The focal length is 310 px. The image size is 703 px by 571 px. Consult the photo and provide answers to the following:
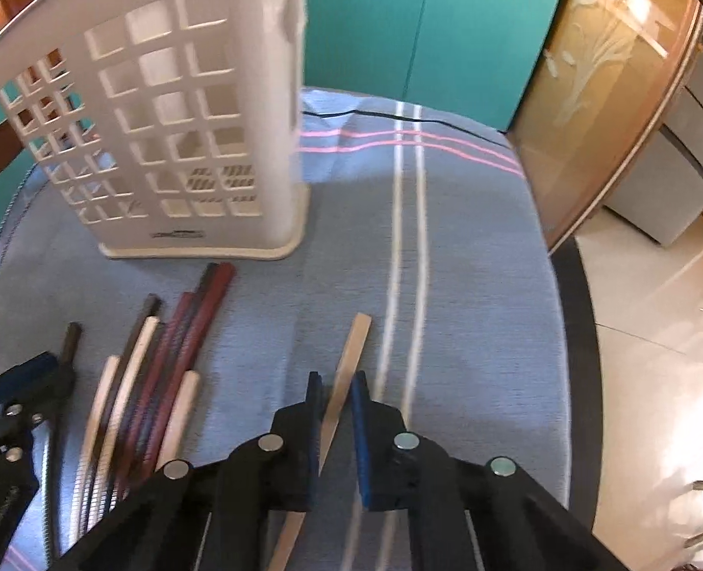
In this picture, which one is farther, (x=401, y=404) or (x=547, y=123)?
(x=547, y=123)

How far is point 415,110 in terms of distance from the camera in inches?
8.45

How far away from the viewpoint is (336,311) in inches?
5.75

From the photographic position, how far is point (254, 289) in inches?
5.90

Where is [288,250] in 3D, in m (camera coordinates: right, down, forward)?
(-0.033, -0.018, 0.161)

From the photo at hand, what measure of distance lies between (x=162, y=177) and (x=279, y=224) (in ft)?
0.197

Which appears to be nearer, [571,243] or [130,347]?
[130,347]

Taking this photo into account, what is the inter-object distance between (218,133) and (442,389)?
0.453 ft

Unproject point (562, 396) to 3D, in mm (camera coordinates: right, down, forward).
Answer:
(104, 52, 121)

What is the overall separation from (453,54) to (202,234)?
1129 mm

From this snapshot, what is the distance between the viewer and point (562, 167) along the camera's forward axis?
2.199 ft

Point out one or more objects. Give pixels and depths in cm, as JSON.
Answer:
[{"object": "pale chopstick", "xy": [351, 354], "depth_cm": 13.4}]

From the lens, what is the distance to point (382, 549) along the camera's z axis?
0.301 feet

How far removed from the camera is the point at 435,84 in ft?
3.157

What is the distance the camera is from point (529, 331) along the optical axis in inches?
5.49

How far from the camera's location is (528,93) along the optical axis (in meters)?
0.875

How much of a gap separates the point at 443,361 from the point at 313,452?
78mm

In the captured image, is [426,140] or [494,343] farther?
[426,140]
